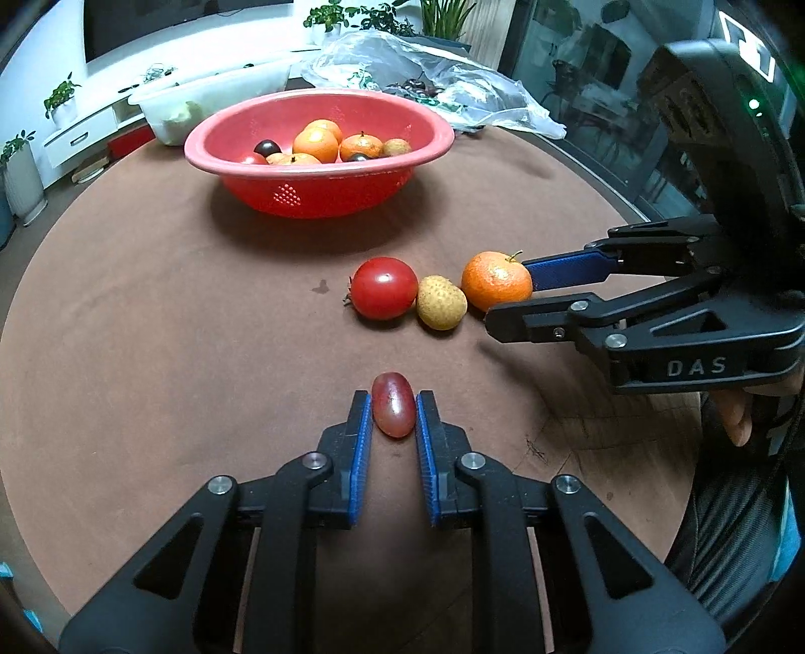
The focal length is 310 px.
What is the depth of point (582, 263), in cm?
14.4
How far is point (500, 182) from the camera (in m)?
0.272
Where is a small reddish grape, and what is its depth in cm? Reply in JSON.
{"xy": [393, 411], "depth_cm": 11.7}
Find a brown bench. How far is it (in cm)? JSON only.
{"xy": [151, 327], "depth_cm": 13.6}
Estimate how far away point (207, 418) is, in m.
0.116
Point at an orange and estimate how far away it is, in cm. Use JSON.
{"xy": [496, 280], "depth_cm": 14.8}
